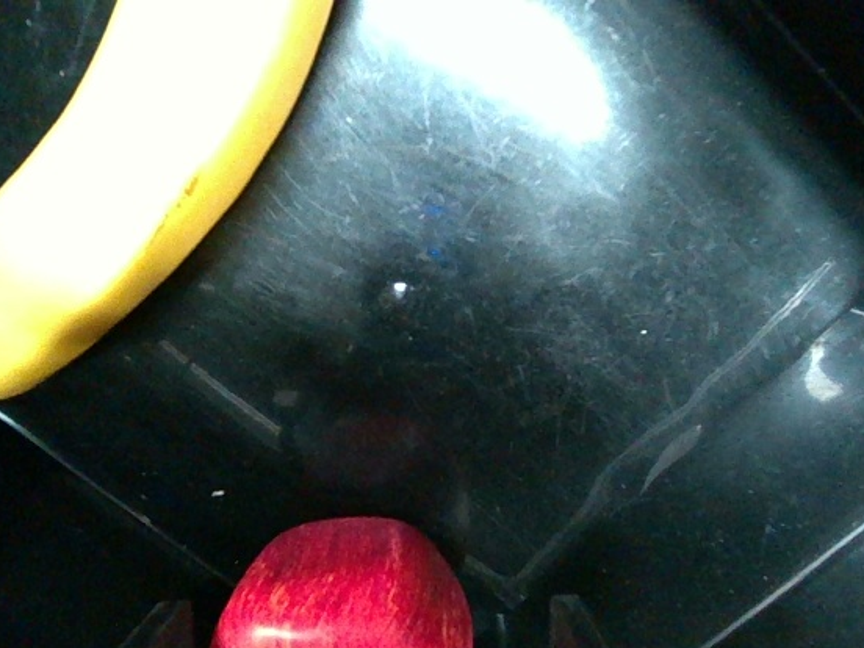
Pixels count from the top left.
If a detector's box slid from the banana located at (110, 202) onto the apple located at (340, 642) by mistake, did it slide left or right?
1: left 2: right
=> 2
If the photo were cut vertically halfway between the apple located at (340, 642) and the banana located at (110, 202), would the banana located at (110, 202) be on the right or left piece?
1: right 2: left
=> 2
